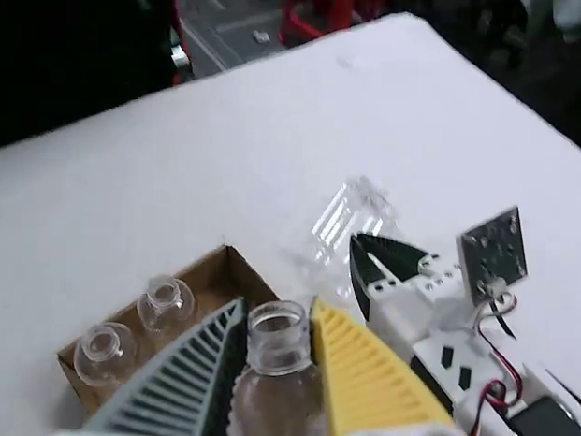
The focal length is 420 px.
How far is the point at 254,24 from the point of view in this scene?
68.15 inches

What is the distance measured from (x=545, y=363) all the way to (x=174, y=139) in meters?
0.478

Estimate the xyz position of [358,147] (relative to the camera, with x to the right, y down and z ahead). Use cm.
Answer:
(8.9, -9.2, 54.8)

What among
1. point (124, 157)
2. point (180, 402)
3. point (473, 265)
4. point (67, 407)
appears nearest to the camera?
point (180, 402)

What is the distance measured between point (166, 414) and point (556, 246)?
0.525 meters

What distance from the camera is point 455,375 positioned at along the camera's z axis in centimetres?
25.6

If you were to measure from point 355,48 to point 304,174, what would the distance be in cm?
26.3

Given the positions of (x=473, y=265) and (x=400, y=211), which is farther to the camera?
(x=400, y=211)

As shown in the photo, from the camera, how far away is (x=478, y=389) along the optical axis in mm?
250

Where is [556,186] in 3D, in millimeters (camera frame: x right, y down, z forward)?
(338, -40, 537)

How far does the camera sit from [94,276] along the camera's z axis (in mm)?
429

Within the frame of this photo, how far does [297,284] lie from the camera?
439 mm

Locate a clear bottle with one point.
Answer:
[275, 345]

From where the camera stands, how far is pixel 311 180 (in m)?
0.514

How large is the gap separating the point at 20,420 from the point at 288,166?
0.366 m

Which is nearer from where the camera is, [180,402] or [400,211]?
[180,402]

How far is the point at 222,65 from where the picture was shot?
5.235ft

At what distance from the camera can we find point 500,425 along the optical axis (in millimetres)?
233
